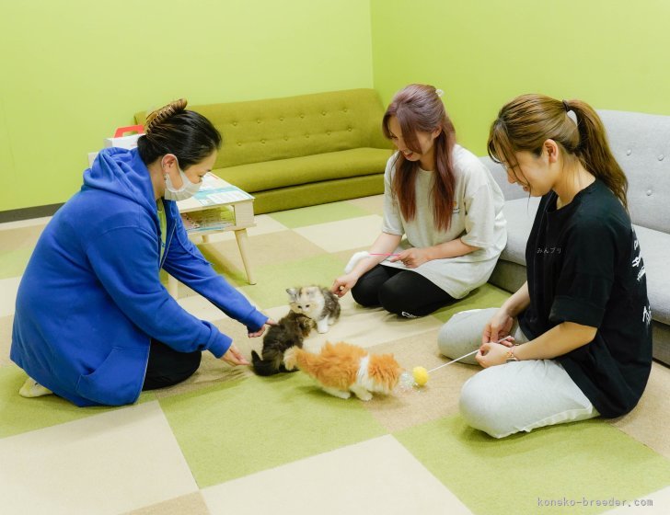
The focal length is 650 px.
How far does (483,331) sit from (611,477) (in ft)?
2.19

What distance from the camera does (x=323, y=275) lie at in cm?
338

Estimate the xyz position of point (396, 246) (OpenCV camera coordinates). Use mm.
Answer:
(281, -49, 2977)

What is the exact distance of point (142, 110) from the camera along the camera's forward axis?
5.11 metres

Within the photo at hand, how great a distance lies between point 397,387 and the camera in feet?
7.36

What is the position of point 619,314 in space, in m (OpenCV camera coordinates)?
(0.81, 0.16, 1.85)

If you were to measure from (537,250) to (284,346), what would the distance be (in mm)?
948

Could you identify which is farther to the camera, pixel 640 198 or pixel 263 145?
pixel 263 145

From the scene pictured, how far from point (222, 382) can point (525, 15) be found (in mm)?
2966

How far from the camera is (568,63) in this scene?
3.73m

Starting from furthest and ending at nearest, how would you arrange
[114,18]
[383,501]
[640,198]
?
1. [114,18]
2. [640,198]
3. [383,501]

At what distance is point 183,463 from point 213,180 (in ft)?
7.18

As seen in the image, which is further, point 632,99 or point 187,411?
point 632,99

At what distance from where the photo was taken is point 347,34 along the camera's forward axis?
223 inches

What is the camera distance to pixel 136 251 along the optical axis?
2.04 metres

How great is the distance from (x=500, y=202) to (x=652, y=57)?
46.2 inches

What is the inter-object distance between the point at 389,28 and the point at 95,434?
4.35 meters

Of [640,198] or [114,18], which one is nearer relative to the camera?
[640,198]

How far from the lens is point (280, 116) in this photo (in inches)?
208

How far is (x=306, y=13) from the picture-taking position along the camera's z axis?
17.9 ft

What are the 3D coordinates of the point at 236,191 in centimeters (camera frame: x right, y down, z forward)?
(-52, -35, 346)

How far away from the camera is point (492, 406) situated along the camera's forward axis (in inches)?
73.5

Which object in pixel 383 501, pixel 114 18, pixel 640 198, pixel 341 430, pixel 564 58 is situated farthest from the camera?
pixel 114 18
